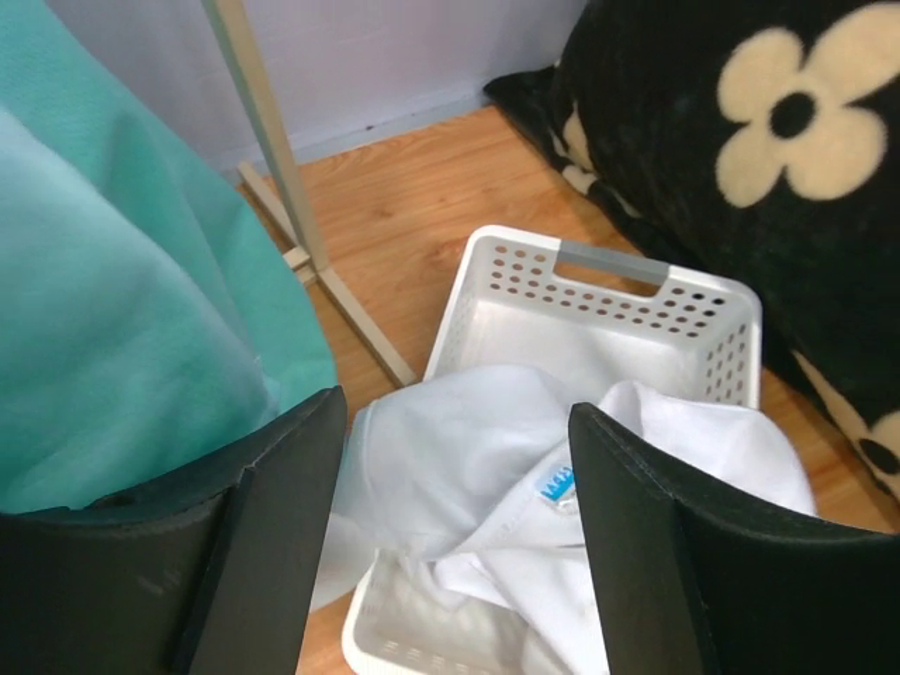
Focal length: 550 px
Camera depth of the basket @ [685, 338] relative to the cloth @ [476, 439]: farther.
To place the cloth @ [476, 439] at the basket @ [685, 338], the robot would have to move it horizontally to the right in the image.
